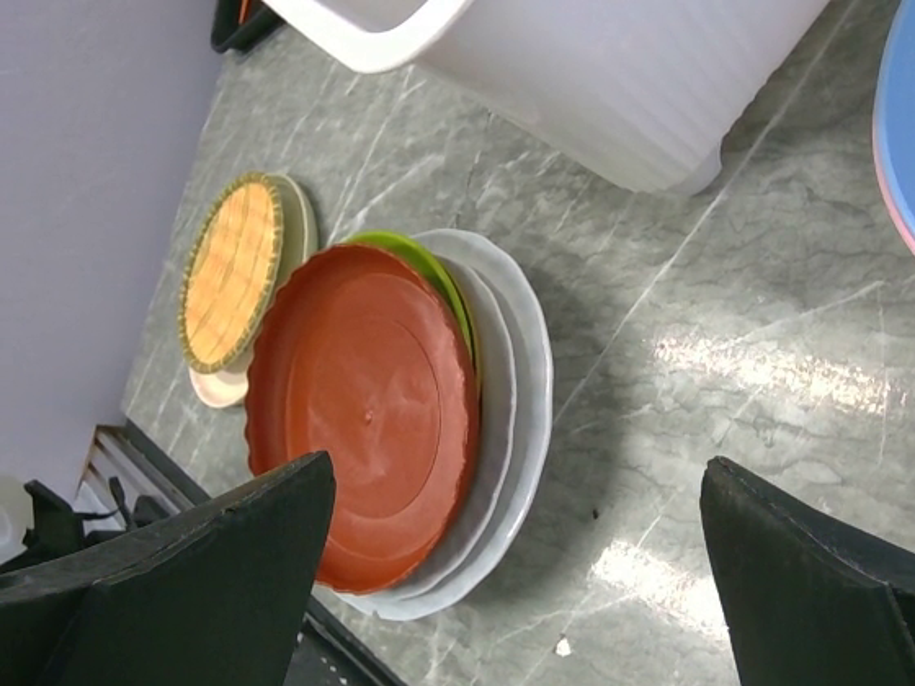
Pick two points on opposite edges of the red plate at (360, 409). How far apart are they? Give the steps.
Actual size ≈ 17.3 cm
Edges: (362, 244), (362, 593)
Apparent size = 593 - 244 = 349 px
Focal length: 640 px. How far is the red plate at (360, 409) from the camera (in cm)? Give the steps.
Depth = focal length · actual size / apparent size = 640 · 17.3 / 349 = 31.7 cm
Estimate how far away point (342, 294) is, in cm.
34.6
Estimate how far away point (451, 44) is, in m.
0.18
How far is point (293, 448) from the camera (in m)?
0.37
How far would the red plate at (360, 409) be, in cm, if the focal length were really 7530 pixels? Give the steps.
Depth = focal length · actual size / apparent size = 7530 · 17.3 / 349 = 373.3 cm
